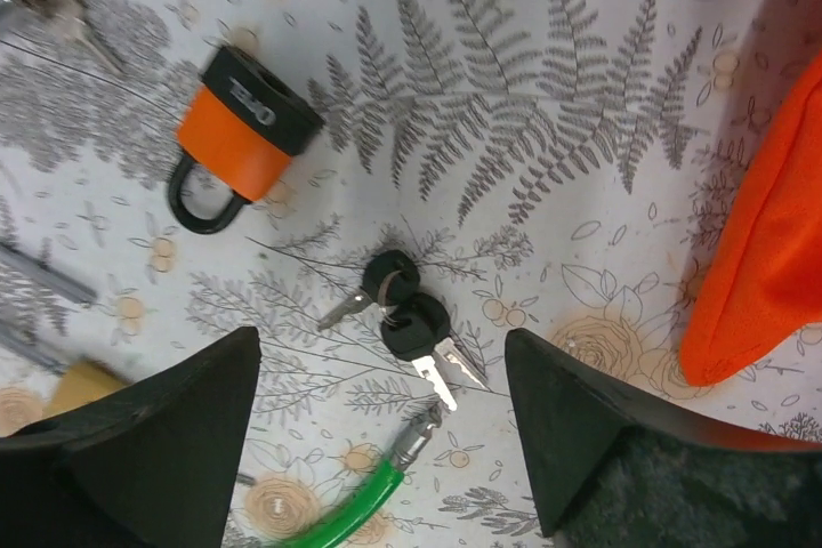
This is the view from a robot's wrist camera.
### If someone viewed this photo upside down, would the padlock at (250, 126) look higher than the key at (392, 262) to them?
No.

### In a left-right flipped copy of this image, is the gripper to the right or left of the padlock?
Left.

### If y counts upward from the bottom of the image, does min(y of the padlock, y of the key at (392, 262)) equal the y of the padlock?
No.

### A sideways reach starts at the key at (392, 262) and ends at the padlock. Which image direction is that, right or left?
Left.

